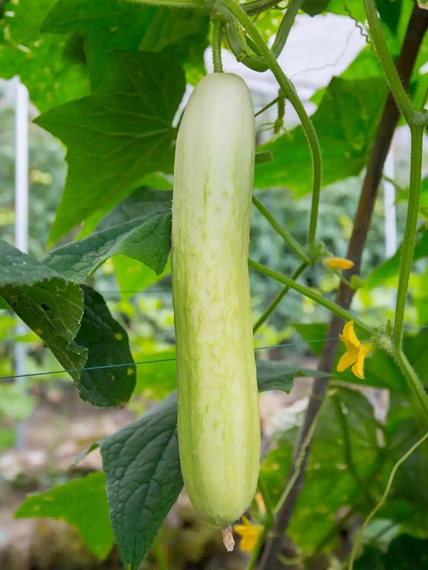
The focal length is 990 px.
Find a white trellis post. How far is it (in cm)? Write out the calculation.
Pixel: (22, 214)
Edges: (16, 77), (19, 448)
Size in pixels = sqrt((19 - 16)^2 + (448 - 77)^2) = 371 px
Actual size: about 99.1 cm
Depth = focal length * actual size / size in pixels = 990 * 99.1 / 371 = 264.4 cm
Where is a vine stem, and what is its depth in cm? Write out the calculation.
Pixel: (312, 296)
Edges: (248, 260), (374, 332)
Size in pixels = sqrt((374 - 248)^2 + (332 - 260)^2) = 145 px
Actual size: about 9.0 cm
Depth = focal length * actual size / size in pixels = 990 * 9.0 / 145 = 61.4 cm
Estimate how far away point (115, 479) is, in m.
0.620
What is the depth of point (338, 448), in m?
0.962
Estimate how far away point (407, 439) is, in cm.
90.1
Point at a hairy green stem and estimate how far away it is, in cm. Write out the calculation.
Pixel: (408, 232)
Edges: (396, 349), (419, 126)
Size in pixels = sqrt((419 - 396)^2 + (349 - 126)^2) = 224 px
Actual size: about 13.1 cm
Depth = focal length * actual size / size in pixels = 990 * 13.1 / 224 = 57.9 cm
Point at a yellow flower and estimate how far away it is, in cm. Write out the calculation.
Pixel: (352, 351)
Edges: (349, 321), (358, 377)
Size in pixels = sqrt((358 - 349)^2 + (377 - 321)^2) = 57 px
Actual size: about 3.5 cm
Depth = focal length * actual size / size in pixels = 990 * 3.5 / 57 = 60.8 cm
